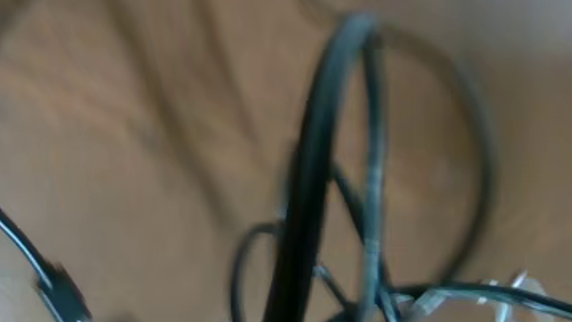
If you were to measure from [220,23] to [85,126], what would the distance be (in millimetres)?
106

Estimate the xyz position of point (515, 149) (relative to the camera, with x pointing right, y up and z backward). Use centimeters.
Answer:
(26.9, 1.3, -63.0)

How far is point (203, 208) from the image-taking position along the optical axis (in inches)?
12.72

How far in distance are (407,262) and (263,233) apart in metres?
0.193

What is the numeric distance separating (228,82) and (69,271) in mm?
147

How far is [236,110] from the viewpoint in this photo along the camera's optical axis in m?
0.333

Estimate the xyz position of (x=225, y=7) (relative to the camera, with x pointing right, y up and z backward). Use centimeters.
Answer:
(-3.7, 9.3, -31.7)

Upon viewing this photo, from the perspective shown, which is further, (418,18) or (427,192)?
(427,192)

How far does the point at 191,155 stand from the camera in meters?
0.313

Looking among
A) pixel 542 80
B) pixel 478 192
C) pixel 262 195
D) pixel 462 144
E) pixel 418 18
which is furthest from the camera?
pixel 542 80

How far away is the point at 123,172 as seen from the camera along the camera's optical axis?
28.2 cm

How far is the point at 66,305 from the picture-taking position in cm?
26.6

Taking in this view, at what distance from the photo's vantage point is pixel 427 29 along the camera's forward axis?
0.472 meters

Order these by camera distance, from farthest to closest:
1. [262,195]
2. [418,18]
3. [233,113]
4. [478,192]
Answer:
[478,192], [418,18], [262,195], [233,113]

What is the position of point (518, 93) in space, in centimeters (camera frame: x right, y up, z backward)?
(26.6, 7.7, -61.7)

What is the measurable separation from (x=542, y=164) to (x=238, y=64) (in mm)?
519

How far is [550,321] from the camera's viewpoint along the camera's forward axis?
2.633 ft

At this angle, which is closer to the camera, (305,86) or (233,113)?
(233,113)

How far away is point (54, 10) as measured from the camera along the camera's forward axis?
247 millimetres

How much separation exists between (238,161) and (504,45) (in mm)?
379

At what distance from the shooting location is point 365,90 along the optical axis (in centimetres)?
41.1

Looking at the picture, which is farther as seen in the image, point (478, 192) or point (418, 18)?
point (478, 192)

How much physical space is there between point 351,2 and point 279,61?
8.5cm
